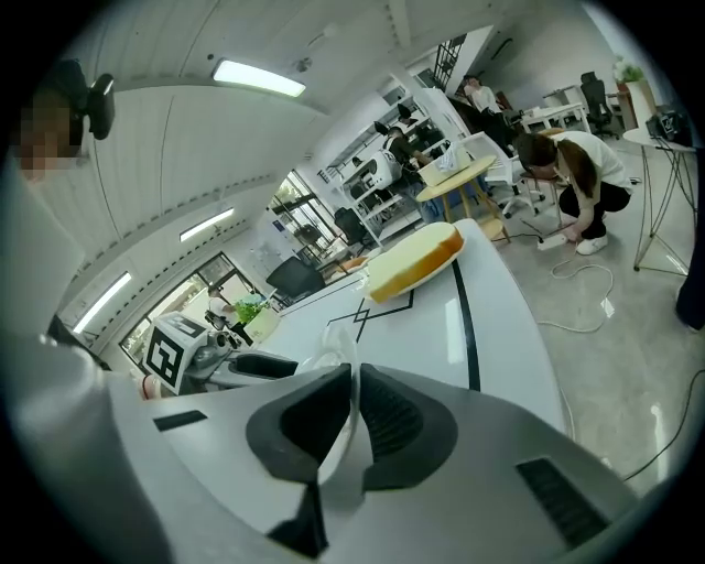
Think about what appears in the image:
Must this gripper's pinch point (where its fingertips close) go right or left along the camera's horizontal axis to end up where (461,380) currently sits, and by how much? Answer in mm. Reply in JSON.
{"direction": "right", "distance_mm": 79}

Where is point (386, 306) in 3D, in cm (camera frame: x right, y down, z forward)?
(4.0, 3.1, 22.2)

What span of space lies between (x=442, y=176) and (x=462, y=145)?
0.857ft

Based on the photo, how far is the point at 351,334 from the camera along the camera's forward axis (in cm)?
22.5

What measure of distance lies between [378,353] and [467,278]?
12.5 centimetres

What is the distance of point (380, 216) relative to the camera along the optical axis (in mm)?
3465

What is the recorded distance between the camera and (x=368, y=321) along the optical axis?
0.224 meters

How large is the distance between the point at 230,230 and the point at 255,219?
0.861 metres

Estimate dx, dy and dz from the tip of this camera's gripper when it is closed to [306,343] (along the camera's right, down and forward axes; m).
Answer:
(-0.088, 0.059, 0.192)

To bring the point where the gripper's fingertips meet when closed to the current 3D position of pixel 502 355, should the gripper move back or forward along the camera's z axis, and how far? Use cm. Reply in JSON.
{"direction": "back", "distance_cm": 2.1}

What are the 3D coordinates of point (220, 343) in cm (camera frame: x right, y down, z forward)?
(-19.4, 8.5, 19.2)

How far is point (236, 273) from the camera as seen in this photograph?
4072 millimetres

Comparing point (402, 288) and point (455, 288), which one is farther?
point (402, 288)

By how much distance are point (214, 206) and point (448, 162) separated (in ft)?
12.430

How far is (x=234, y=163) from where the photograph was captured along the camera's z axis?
2.037m

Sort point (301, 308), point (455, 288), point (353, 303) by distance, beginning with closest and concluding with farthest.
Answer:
point (455, 288), point (353, 303), point (301, 308)

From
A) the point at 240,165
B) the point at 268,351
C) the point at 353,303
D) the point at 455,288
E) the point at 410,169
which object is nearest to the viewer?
the point at 455,288

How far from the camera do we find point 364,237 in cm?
359.5

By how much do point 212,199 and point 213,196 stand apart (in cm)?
8.0

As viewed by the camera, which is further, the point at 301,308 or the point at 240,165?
the point at 240,165

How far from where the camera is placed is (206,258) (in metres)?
3.447

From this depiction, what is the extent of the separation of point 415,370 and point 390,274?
11.1cm

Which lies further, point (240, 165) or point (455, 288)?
point (240, 165)

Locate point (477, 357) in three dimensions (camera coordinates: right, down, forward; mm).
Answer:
(87, 53, 98)

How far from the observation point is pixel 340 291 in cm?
38.7

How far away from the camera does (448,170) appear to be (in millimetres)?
849

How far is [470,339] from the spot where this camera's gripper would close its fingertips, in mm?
97
